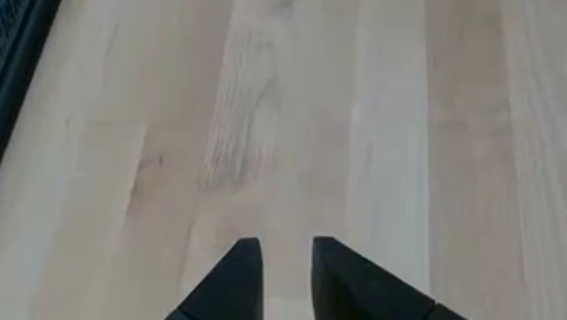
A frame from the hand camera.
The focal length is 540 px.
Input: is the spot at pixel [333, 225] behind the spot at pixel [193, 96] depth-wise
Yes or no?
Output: No.
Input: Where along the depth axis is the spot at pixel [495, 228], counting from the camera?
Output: 0.311 meters.
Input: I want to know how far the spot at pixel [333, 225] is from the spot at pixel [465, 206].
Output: 0.075 meters.
